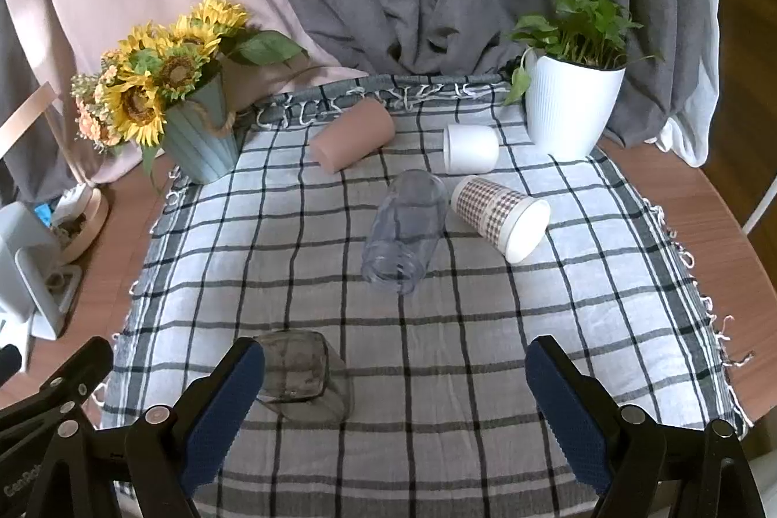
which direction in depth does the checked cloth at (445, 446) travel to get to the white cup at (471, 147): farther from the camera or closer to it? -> Farther
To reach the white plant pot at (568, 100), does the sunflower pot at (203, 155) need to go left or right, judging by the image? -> Right
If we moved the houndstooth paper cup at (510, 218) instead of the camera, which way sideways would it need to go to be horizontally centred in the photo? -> Left
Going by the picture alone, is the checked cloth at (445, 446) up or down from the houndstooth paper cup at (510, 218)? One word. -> Down
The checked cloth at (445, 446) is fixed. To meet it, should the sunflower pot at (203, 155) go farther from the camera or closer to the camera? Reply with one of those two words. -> Closer
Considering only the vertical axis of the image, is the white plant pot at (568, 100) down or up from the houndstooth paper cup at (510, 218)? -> Up
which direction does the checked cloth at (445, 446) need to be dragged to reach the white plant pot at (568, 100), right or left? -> Right
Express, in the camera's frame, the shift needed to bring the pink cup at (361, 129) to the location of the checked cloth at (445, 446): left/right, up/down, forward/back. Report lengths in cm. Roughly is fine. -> Right 9 cm / down 32 cm / back 20 cm
